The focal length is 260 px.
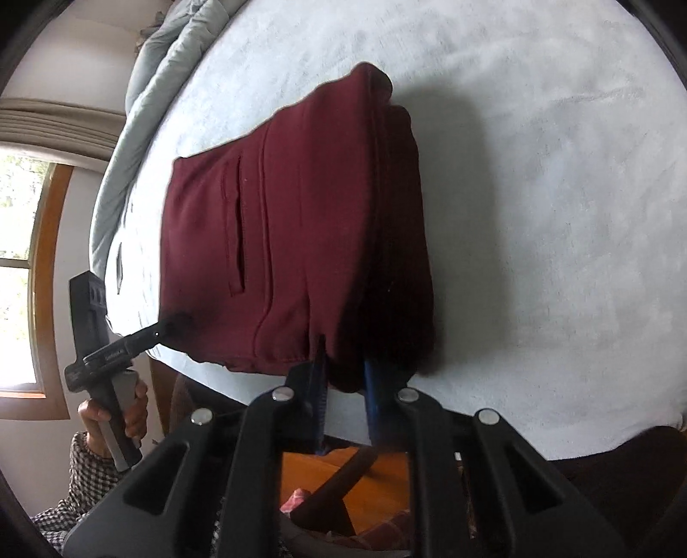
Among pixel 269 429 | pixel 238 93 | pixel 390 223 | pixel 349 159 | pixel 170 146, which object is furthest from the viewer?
pixel 170 146

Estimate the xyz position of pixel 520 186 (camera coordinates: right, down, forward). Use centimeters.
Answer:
(10.0, -5.5, 11.4)

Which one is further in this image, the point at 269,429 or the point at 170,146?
the point at 170,146

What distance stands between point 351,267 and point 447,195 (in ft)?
0.260

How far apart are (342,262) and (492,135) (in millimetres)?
123

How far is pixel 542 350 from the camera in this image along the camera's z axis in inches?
4.18

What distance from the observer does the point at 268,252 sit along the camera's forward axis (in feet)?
0.529

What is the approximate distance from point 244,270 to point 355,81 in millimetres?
141

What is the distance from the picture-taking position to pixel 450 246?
138 mm

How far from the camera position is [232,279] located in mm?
181

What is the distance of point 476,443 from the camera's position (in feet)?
0.184

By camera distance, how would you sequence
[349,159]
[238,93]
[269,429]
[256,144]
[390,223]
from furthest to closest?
[238,93] → [256,144] → [390,223] → [349,159] → [269,429]

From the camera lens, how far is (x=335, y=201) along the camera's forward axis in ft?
0.373

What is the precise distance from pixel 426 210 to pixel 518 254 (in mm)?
60

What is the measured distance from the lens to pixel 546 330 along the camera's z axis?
0.105 meters

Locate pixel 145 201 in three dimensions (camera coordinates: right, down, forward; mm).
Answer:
(-478, -201, 485)

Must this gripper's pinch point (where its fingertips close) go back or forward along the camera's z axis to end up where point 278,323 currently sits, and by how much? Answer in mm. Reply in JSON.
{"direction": "forward", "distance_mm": 25}

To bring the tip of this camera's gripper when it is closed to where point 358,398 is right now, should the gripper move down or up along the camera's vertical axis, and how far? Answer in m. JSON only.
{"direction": "down", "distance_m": 0.045}

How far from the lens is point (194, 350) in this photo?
0.206m

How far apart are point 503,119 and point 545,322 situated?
0.123 m

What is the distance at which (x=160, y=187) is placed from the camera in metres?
0.435

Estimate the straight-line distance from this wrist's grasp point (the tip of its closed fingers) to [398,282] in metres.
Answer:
0.047

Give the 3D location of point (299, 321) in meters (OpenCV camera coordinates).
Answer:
(-0.024, 0.021, 0.148)

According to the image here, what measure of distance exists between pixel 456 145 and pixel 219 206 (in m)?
0.177

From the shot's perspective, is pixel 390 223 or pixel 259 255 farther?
pixel 259 255

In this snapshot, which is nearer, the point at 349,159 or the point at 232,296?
the point at 349,159

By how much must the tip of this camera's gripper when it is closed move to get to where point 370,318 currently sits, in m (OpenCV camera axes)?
(0.013, -0.020, 0.000)
